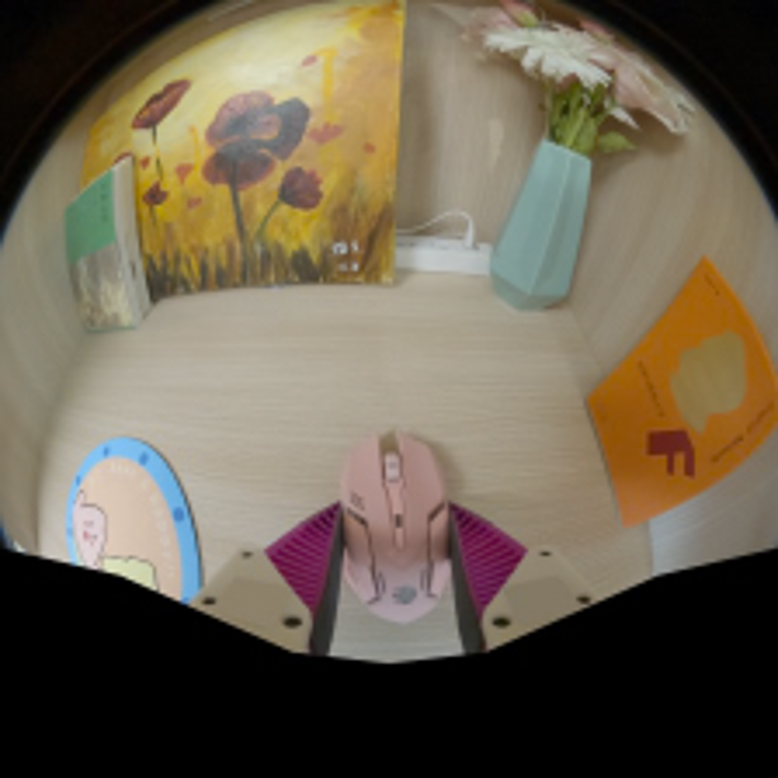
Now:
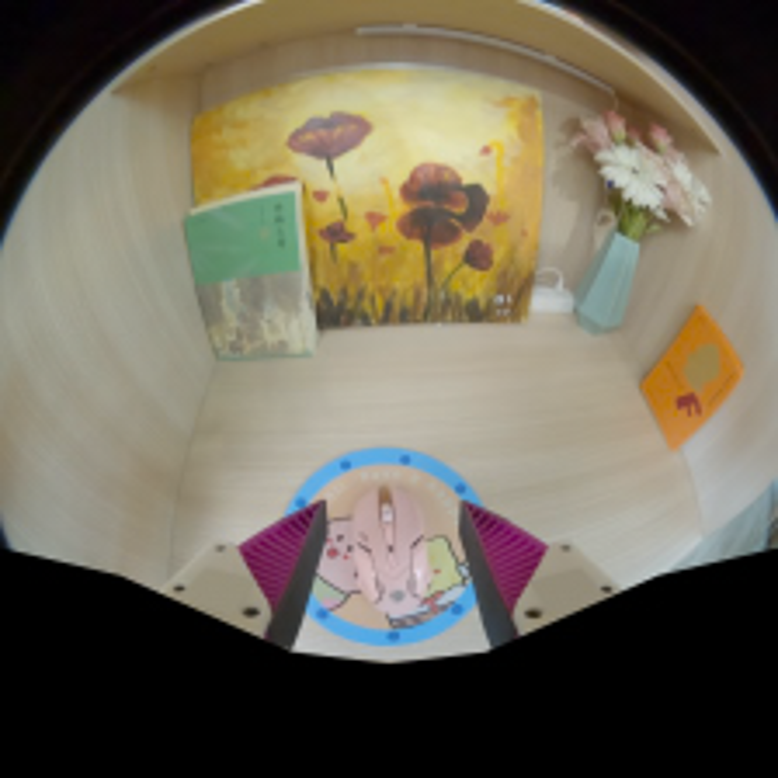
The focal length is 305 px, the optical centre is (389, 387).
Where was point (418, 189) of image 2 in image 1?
[223, 126]
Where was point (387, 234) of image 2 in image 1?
[194, 184]
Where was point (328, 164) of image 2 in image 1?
[153, 132]
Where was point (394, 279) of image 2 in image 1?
[204, 235]
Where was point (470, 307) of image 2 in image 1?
[298, 261]
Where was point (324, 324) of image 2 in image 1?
[155, 294]
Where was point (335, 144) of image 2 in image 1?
[160, 111]
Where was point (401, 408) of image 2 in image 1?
[166, 394]
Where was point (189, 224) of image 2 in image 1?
[66, 216]
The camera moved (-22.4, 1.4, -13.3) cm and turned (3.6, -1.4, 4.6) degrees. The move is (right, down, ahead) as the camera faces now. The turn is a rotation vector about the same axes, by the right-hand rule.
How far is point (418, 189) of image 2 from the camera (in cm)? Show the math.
Match in image 1: (223, 126)
Lens distortion: too large to triangulate
Depth by eye ≈ 33.0 cm
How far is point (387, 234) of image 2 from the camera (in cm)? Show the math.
Match in image 1: (194, 184)
Lens distortion: too large to triangulate
Depth by eye ≈ 37.0 cm
